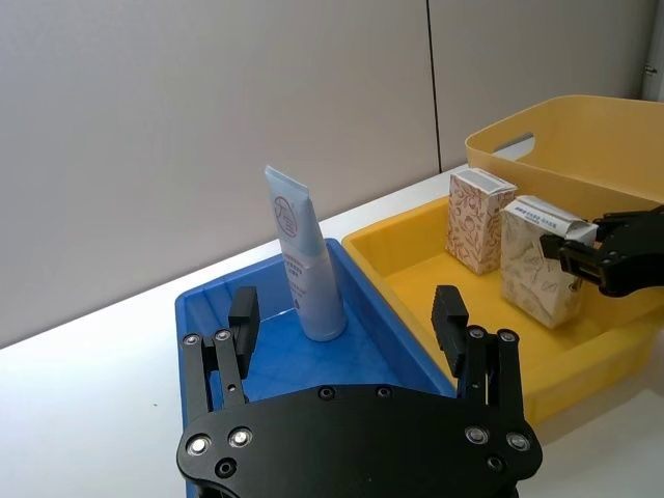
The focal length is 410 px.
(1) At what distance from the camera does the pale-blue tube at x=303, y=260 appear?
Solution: Approx. 333 mm
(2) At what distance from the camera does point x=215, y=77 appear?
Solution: Approx. 468 mm
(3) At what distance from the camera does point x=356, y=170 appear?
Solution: Approx. 619 mm
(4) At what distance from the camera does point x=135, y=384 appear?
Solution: Approx. 406 mm
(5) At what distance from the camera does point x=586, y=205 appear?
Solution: Approx. 334 mm
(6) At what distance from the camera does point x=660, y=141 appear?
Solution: Approx. 432 mm
